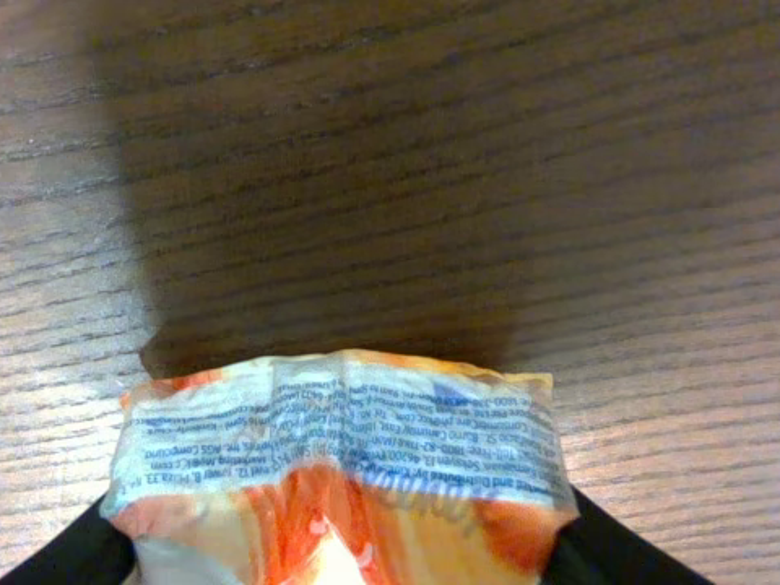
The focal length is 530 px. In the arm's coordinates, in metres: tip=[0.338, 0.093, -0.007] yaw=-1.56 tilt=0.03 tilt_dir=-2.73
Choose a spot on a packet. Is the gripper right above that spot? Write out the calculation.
Packet: at (353, 465)
Where the gripper would land: (320, 461)
Gap right in the picture ≈ 0.004 m
Gap up in the picture ≈ 0.024 m
Picture right, in the arm's axes = (cos(yaw), sin(yaw)) = (cos(-1.56), sin(-1.56)) = (0.011, -1.000)
Picture up, in the arm's axes = (-sin(yaw), cos(yaw)) = (1.000, 0.011)
Move = gap right · picture right + gap up · picture up = 0.004 · (0.011, -1.000) + 0.024 · (1.000, 0.011) = (0.024, -0.004) m
Target = tip + move = (0.338, 0.093) + (0.024, -0.004) = (0.362, 0.089) m
Distance to move = √(0.024² + (-0.004)²) = 0.024 m
Lined up (within 0.02 m)? 0.024 ≥ 0.02, so no
